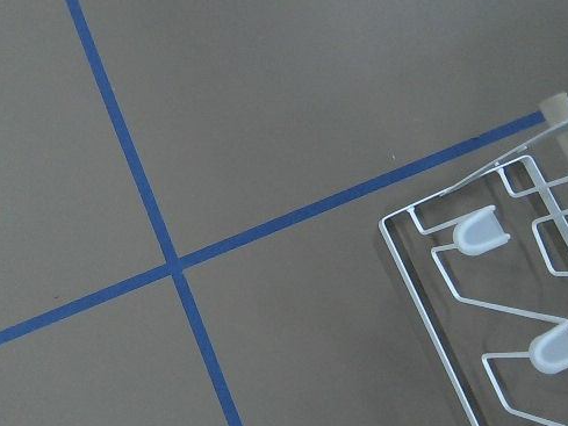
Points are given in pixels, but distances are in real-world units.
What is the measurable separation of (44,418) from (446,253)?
0.35 m

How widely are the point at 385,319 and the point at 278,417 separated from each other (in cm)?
11.4

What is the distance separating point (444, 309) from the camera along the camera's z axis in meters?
0.43

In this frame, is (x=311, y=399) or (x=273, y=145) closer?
(x=311, y=399)

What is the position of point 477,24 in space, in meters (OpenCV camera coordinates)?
(0.165, -0.160, 0.471)

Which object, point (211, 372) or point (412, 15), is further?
point (412, 15)

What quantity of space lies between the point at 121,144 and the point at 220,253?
125 millimetres

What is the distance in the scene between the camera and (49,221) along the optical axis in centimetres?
43.9

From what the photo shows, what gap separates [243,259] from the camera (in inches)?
17.22

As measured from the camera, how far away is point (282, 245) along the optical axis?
0.44 meters

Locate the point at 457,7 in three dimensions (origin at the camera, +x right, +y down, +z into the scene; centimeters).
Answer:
(14.8, -17.6, 47.3)

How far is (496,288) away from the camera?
0.44 metres

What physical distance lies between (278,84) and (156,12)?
0.410 ft

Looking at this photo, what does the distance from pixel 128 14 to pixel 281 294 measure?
276 millimetres

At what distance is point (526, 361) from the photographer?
42.7cm

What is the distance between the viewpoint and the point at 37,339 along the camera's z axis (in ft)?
1.39

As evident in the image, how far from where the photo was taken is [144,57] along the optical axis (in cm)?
46.2

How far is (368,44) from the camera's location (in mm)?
467

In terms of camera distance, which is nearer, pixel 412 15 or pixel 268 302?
pixel 268 302

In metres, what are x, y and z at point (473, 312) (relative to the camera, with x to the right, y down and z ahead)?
(0.149, 0.079, 0.432)

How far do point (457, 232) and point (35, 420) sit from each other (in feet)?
1.15
